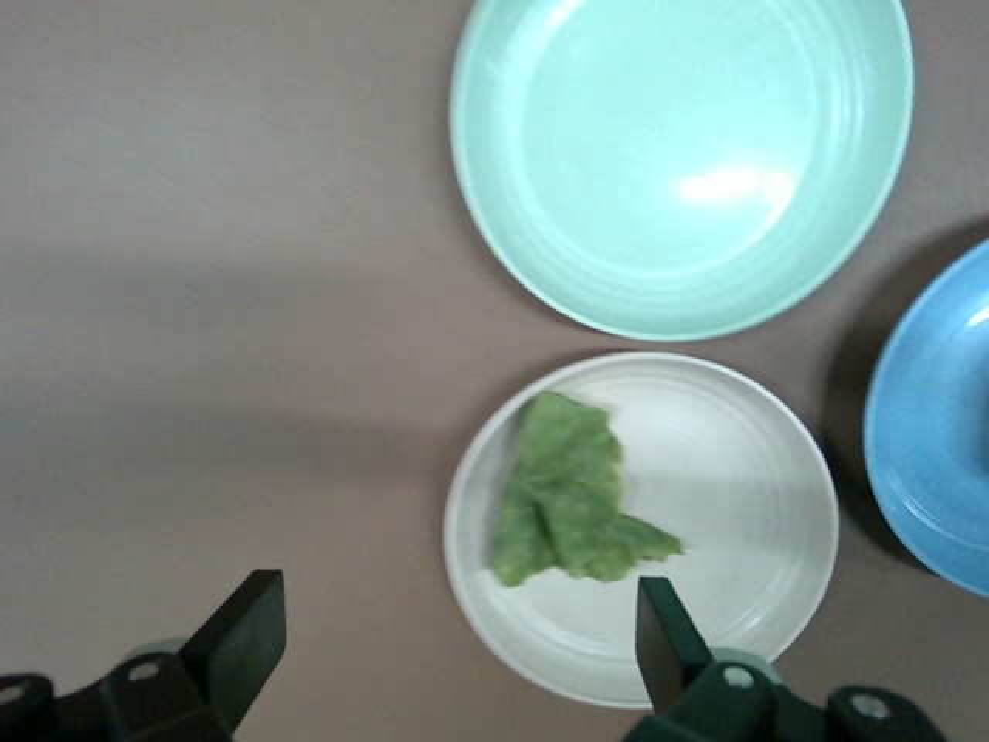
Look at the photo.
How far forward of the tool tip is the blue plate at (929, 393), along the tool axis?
13.1 centimetres
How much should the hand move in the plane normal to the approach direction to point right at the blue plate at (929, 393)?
Right by 22.1 centimetres and up by 4.3 centimetres
